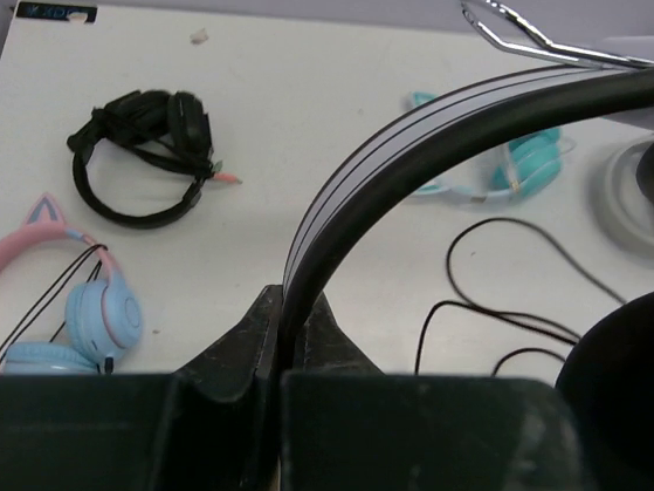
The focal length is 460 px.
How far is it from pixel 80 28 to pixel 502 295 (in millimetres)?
701

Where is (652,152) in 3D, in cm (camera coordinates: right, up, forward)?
(8.8, 2.5, 12.6)

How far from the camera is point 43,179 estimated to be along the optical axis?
0.563 meters

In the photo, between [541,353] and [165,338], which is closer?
[165,338]

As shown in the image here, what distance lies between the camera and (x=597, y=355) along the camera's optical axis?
0.567ft

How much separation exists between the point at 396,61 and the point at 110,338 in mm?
560

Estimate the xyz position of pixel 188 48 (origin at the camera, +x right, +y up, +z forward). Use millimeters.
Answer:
(-203, 290, 667)

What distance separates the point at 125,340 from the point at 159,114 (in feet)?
0.876

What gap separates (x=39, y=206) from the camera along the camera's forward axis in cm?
51.2

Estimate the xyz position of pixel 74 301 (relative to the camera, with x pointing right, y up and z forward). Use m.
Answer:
(-0.250, -0.056, 0.444)

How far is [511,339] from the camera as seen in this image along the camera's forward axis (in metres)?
0.573

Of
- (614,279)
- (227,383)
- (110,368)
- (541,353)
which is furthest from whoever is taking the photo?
(614,279)

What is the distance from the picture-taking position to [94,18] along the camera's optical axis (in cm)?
66.5

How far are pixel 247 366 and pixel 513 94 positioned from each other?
0.252 ft

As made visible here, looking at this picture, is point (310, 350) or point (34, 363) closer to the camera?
point (310, 350)

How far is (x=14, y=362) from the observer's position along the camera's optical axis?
41.7 centimetres

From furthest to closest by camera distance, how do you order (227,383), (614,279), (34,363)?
(614,279)
(34,363)
(227,383)

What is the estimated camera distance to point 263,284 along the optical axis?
554 millimetres

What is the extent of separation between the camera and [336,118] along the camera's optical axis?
25.85 inches

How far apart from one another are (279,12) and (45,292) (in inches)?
20.49

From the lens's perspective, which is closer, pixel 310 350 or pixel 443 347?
pixel 310 350

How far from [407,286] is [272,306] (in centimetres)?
47.3

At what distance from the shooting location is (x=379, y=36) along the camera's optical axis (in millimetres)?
725
